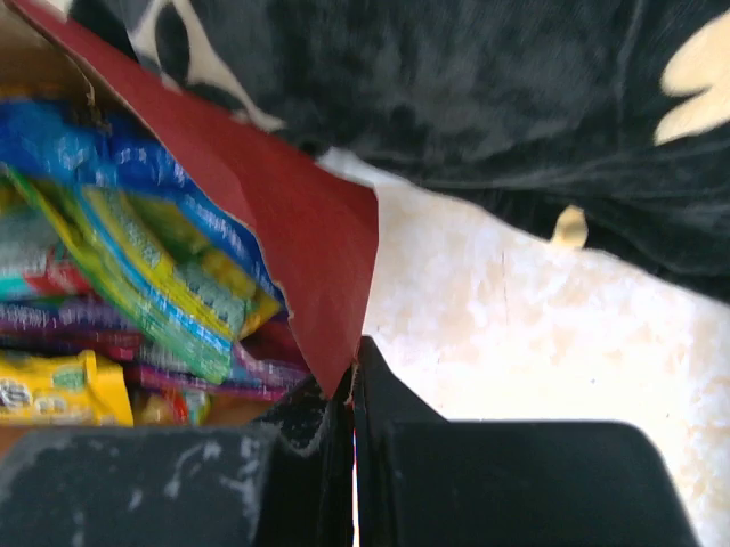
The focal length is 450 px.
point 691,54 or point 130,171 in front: Point 130,171
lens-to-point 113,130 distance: 17 cm
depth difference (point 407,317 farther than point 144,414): 17 cm
